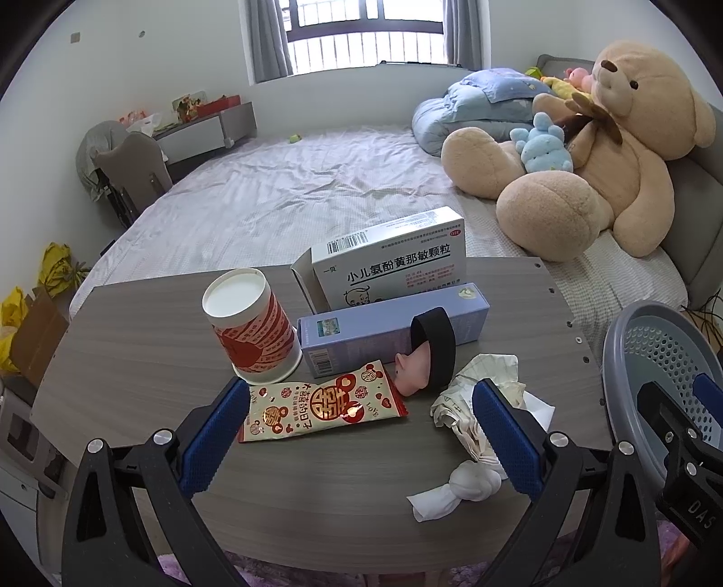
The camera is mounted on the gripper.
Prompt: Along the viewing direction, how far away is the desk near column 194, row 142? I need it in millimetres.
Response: 1092 millimetres.

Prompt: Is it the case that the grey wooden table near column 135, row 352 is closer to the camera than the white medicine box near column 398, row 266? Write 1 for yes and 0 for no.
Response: 0

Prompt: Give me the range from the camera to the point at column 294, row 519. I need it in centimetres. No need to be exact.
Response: 14 centimetres.

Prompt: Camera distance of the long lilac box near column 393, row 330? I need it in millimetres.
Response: 200 millimetres.

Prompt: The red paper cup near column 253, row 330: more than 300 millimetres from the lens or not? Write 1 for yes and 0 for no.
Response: 0

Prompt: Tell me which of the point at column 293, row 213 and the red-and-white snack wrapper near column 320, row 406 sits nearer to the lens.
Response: The red-and-white snack wrapper near column 320, row 406.

